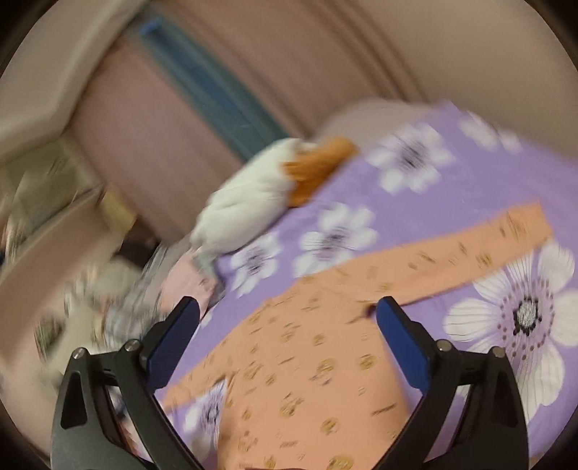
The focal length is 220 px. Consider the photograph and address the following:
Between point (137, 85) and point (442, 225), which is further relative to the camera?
point (137, 85)

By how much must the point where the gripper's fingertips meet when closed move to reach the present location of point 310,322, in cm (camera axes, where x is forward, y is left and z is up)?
(26.2, -3.1, -11.9)

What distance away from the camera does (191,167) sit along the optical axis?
5.196 ft

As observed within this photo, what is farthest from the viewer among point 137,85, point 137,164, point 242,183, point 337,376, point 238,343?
point 137,164

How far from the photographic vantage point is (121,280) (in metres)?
1.296

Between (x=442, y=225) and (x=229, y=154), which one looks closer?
(x=442, y=225)

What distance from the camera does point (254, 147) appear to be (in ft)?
4.915

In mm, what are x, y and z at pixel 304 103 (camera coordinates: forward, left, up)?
(1329, -78, 917)

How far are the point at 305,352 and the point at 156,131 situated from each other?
1.860 m

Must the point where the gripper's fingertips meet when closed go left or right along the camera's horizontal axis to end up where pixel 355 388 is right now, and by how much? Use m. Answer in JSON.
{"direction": "right", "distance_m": 0.084}

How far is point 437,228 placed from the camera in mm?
336

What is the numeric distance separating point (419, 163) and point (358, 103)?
99.5cm

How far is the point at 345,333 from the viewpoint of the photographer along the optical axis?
32.7cm

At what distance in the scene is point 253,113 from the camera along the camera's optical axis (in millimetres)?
1363

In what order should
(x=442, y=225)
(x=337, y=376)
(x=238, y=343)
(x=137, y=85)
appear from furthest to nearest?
1. (x=137, y=85)
2. (x=238, y=343)
3. (x=442, y=225)
4. (x=337, y=376)

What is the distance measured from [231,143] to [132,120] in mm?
958

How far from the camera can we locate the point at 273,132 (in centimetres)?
143.9

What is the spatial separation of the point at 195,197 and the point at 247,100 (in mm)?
895

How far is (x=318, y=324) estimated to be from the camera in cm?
37.7

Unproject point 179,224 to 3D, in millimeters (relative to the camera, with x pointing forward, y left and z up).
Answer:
(1865, 1040, 121)

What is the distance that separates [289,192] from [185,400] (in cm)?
69.7

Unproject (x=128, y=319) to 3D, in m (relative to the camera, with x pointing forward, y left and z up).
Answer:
(0.993, 0.967, -0.482)

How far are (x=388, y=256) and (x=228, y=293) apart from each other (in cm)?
51.6

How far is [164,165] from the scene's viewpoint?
1.563 m

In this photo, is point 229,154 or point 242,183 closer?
point 242,183

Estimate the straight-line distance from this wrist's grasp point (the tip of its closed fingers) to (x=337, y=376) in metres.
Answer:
0.231

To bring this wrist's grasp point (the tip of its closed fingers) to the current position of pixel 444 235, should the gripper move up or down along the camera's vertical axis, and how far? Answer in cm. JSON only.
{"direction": "up", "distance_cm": 4.0}
